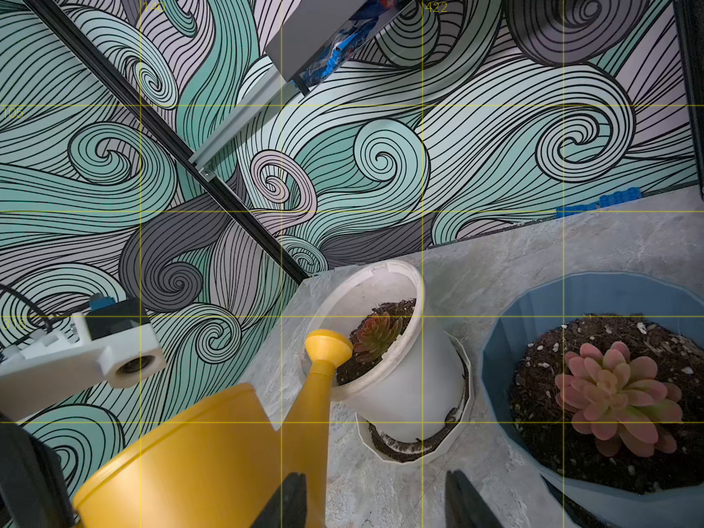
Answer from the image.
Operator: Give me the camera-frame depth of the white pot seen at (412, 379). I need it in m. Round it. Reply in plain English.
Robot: Roughly 0.27 m from the viewpoint.
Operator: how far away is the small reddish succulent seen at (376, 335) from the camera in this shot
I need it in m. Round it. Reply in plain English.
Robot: Its depth is about 0.34 m.
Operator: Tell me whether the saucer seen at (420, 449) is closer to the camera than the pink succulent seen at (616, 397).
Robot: no
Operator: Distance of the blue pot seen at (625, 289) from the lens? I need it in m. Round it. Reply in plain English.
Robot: Maybe 0.20 m.
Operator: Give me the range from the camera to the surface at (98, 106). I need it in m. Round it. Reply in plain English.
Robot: Close to 0.64 m.
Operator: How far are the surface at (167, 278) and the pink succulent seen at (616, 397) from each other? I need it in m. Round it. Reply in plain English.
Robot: Roughly 0.77 m in a straight line.
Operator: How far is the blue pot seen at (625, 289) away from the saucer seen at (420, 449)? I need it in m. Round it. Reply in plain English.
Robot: About 0.25 m, straight-line.
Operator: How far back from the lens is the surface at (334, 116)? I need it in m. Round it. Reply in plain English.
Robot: Its depth is about 0.52 m.
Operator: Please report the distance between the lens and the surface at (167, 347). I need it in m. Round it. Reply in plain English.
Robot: It's roughly 0.67 m from the lens.
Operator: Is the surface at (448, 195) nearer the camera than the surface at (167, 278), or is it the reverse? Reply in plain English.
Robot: Pretty sure it's the surface at (448, 195).
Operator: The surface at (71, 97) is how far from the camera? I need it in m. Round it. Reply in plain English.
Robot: Looks like 0.61 m.
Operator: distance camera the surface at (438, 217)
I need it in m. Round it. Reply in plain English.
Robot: About 0.57 m from the camera.
